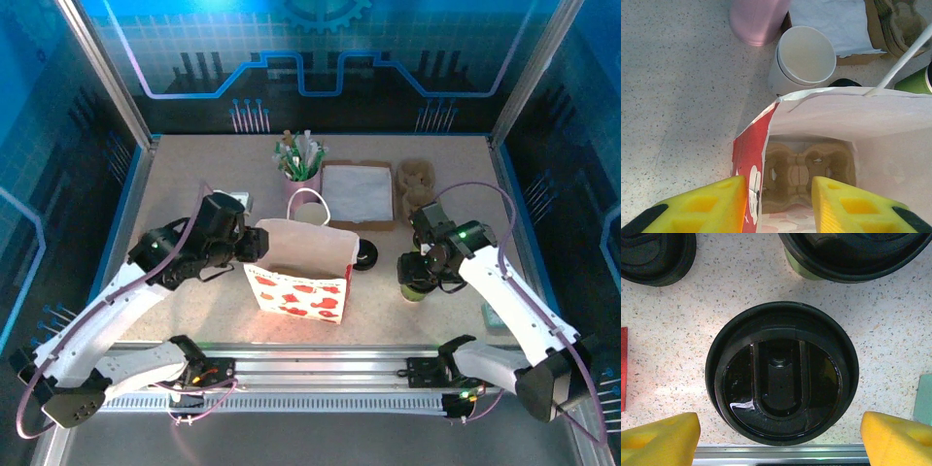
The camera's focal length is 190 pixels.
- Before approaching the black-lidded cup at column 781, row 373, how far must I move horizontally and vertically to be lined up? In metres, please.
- 0.001 m right, 0.020 m up.
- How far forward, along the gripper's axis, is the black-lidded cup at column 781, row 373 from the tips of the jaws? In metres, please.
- 0.013 m.
